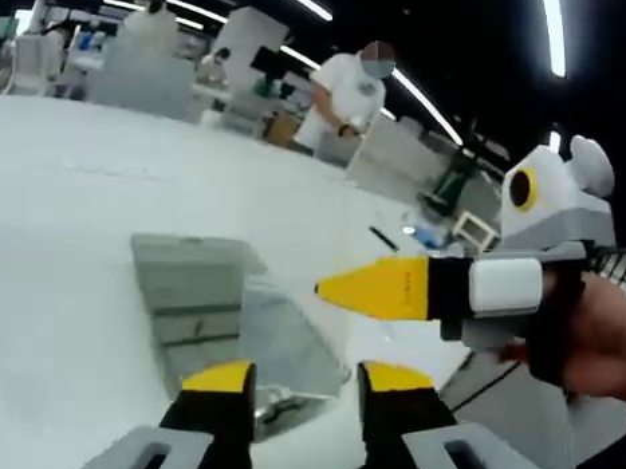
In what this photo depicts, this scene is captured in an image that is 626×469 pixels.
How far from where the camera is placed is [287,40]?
4.680m

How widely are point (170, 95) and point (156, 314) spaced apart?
1166 millimetres

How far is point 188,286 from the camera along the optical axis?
0.934 ft

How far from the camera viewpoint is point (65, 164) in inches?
14.75

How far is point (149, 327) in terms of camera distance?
0.239 meters

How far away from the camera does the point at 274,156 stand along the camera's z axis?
1.147 metres

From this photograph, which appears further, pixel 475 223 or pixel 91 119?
pixel 475 223

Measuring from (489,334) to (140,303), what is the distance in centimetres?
30.5

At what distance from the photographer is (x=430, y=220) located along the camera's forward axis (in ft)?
4.885

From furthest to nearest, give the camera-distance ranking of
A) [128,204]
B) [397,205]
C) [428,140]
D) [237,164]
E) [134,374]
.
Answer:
[428,140]
[397,205]
[237,164]
[128,204]
[134,374]

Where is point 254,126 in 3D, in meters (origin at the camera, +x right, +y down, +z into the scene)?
(-0.657, -1.223, 3.024)

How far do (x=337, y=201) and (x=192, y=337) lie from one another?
775mm

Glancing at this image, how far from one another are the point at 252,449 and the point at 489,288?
21.6 centimetres

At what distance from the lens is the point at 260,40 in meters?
4.425

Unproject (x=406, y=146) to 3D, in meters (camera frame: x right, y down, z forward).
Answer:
(0.479, -0.446, 1.353)

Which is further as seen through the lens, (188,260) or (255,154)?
(255,154)

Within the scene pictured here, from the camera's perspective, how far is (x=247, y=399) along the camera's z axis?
7.9cm

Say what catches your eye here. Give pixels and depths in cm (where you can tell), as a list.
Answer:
- bench (22, 265)
- lid (189, 280): 29.2 cm
- fixture (276, 338)
